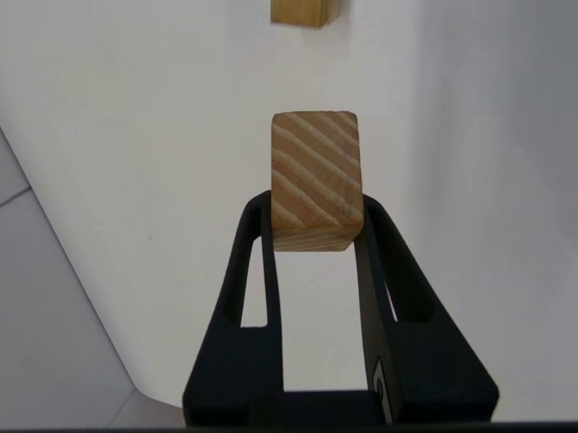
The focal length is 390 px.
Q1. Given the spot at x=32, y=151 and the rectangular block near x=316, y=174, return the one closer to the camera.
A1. rectangular block near x=316, y=174

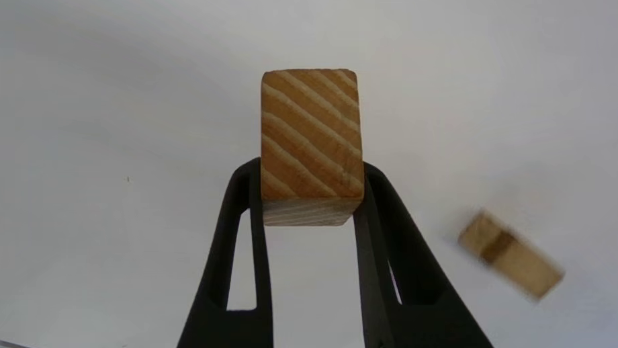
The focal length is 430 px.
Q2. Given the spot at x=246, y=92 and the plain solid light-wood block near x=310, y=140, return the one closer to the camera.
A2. plain solid light-wood block near x=310, y=140

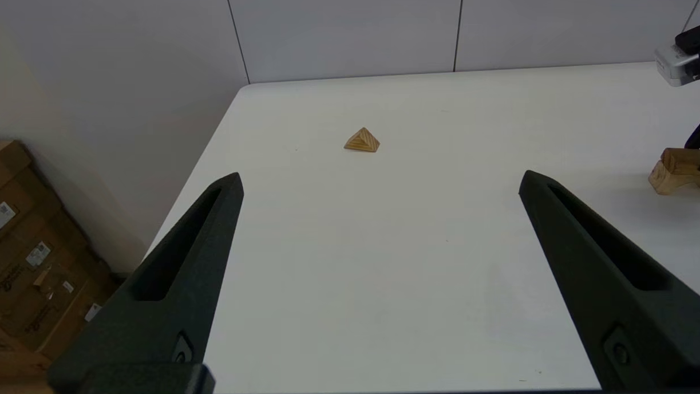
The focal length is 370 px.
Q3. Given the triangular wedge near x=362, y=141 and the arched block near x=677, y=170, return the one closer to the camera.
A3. arched block

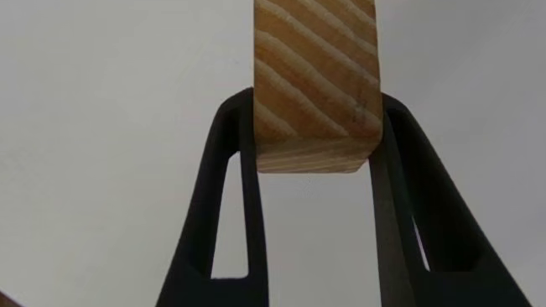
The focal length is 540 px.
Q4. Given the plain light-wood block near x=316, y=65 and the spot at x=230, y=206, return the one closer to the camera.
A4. plain light-wood block near x=316, y=65

